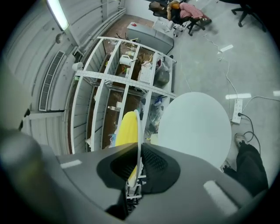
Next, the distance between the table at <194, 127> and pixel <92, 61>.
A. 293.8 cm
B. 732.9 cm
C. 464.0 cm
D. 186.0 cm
D.

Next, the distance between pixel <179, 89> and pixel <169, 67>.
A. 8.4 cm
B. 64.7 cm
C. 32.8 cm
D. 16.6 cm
B.

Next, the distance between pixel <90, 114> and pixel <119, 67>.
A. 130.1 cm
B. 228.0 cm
A.

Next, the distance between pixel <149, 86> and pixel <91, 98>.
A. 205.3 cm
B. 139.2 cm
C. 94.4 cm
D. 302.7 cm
B.

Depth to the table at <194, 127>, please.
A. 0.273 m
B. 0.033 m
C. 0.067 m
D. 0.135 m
A.

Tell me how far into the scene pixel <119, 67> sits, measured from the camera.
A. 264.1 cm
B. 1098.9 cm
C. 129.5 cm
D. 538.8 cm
C.

